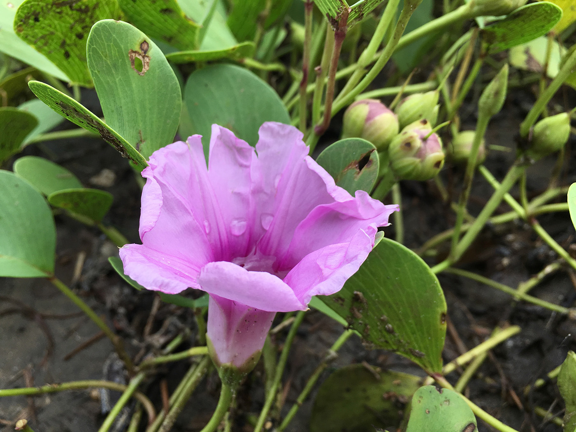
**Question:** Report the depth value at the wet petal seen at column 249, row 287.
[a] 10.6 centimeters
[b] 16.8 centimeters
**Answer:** a

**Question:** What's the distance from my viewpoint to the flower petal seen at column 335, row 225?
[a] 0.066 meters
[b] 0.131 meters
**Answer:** b

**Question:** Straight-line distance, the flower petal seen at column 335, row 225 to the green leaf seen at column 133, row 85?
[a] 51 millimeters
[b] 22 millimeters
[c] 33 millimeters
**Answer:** a

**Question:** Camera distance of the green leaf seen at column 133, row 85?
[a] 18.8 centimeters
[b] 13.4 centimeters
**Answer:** b

